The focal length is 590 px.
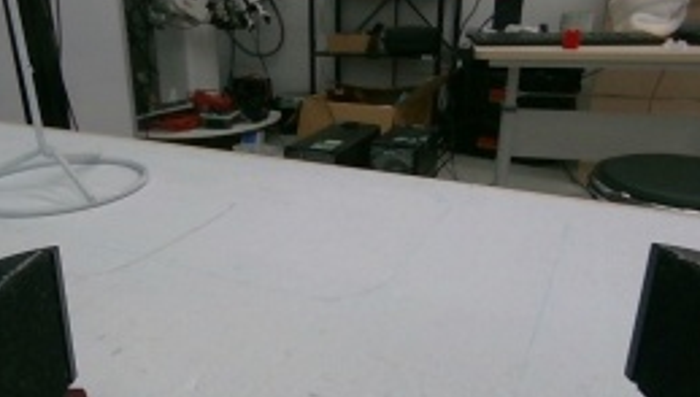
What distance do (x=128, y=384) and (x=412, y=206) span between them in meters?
0.234

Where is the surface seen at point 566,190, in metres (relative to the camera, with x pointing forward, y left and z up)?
(2.463, -0.856, 0.027)

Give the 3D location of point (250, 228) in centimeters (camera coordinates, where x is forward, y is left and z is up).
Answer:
(35.9, 6.2, -1.9)

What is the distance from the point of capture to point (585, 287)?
0.292 metres

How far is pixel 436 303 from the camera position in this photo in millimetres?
273

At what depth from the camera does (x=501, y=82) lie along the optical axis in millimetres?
2795

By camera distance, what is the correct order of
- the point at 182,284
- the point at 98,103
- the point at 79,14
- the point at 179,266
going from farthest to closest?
the point at 98,103
the point at 79,14
the point at 179,266
the point at 182,284

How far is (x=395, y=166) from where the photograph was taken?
1.875 metres

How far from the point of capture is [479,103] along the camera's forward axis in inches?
113.08

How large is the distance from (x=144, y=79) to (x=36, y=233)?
2.769m

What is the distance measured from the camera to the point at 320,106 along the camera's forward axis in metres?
2.801

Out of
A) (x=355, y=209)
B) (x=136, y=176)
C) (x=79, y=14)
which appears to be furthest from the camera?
(x=79, y=14)

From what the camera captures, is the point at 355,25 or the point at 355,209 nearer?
the point at 355,209

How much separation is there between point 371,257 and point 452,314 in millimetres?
67

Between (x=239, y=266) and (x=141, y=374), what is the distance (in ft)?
0.324

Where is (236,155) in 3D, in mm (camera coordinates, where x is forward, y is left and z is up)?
(518, 101, 38)

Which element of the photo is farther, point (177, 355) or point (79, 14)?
point (79, 14)

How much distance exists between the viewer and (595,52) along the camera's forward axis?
1345mm

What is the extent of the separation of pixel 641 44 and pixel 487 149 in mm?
1463

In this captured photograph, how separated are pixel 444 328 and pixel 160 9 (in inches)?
113.22

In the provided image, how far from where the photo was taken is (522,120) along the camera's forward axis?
1861 mm

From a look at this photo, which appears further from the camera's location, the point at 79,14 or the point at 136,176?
the point at 79,14

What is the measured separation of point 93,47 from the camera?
229.1 cm
